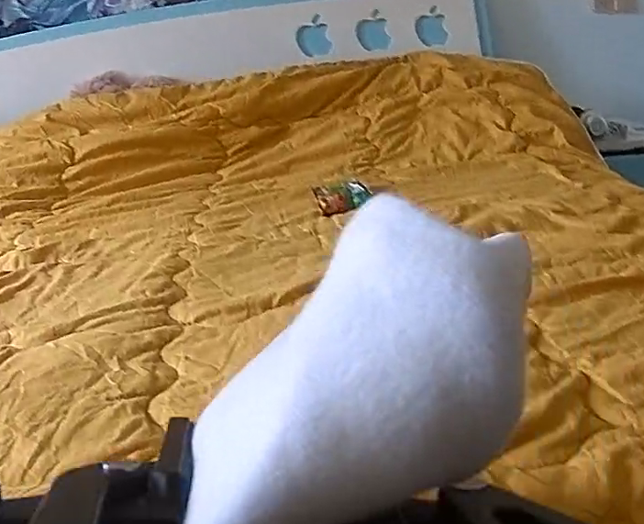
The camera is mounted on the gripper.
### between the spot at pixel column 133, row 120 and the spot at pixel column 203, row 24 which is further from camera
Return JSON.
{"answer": "spot at pixel column 203, row 24"}

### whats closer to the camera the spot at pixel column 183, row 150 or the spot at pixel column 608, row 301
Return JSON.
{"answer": "spot at pixel column 608, row 301"}

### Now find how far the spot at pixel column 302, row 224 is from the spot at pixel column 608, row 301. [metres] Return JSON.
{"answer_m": 0.56}

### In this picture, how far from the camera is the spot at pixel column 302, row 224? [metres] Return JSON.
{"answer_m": 1.12}

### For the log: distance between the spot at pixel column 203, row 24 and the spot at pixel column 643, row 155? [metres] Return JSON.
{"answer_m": 1.26}

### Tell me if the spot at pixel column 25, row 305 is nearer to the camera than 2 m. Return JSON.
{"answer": true}

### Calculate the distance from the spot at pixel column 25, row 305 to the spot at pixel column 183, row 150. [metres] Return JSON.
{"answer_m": 0.76}

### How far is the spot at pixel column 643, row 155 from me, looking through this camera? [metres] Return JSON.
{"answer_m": 1.65}

